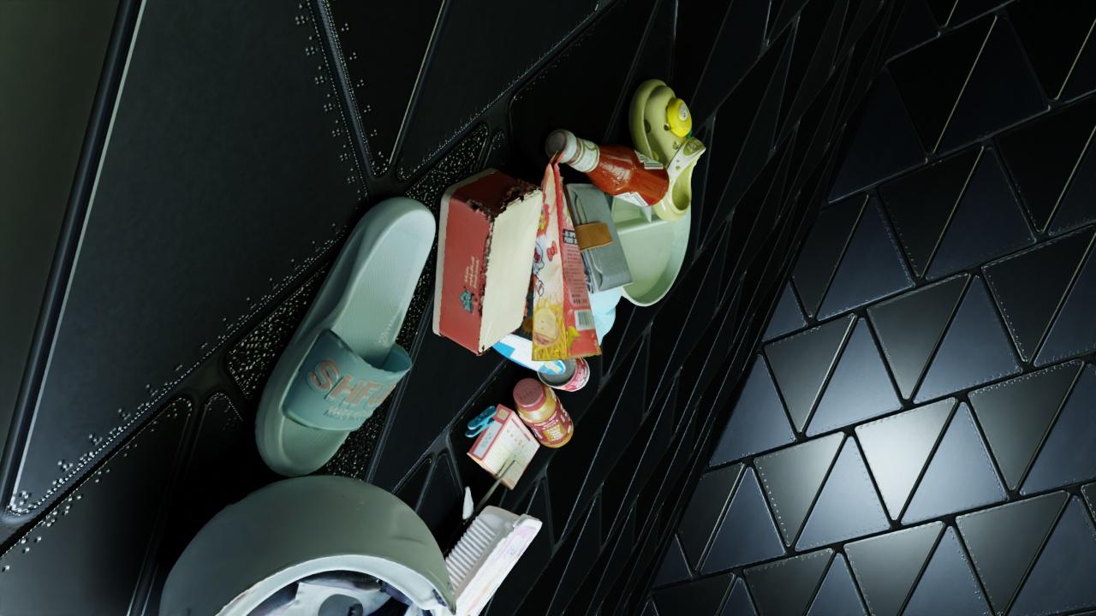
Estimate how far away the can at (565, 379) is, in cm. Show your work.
Endpoints: (538, 378), (589, 367)
Physical size ~ 7.1 cm
Size in the image = sqrt((589 - 538)**2 + (378 - 367)**2) = 52 px
Focal length ~ 790 px
Depth = focal length * physical size / size in the image = 790 * 7.1 / 52 = 107.9 cm
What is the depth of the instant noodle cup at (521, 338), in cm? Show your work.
Endpoints: (506, 336), (564, 374)
Physical size ~ 8.0 cm
Size in the image = sqrt((564 - 506)**2 + (374 - 336)**2) = 69 px
Depth = focal length * physical size / size in the image = 790 * 8.0 / 69 = 91.6 cm
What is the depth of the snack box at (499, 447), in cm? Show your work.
Endpoints: (521, 419), (488, 472)
Physical size ~ 8.5 cm
Size in the image = sqrt((521 - 488)**2 + (472 - 419)**2) = 62 px
Depth = focal length * physical size / size in the image = 790 * 8.5 / 62 = 108.3 cm
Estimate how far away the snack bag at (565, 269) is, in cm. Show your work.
Endpoints: (551, 159), (589, 356)
Physical size ~ 20.8 cm
Size in the image = sqrt((589 - 551)**2 + (356 - 159)**2) = 201 px
Depth = focal length * physical size / size in the image = 790 * 20.8 / 201 = 81.8 cm
